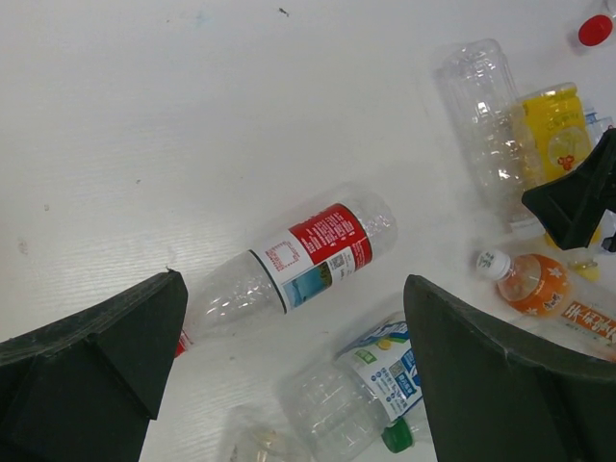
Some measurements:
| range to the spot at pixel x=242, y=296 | 33 centimetres |
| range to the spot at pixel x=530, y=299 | 41 centimetres |
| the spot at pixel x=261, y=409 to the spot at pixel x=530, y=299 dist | 28 centimetres |
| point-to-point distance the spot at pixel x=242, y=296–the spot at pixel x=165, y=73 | 22 centimetres |
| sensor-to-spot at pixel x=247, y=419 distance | 37 centimetres |
